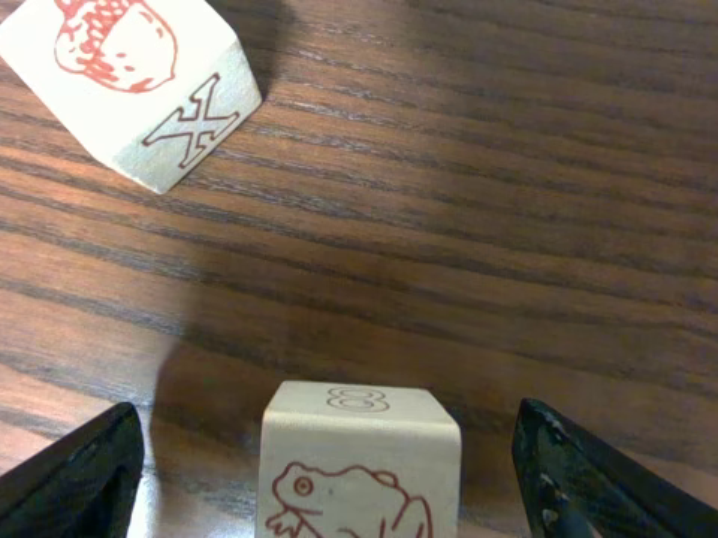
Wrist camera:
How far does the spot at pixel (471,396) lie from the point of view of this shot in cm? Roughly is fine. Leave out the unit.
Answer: 10
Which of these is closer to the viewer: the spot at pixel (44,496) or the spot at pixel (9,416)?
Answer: spot at pixel (44,496)
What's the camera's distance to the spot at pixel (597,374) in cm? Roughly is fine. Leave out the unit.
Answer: 11
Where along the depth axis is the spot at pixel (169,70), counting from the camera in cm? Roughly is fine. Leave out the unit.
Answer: 7
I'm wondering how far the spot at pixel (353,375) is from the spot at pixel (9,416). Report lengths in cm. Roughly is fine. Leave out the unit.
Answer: 8
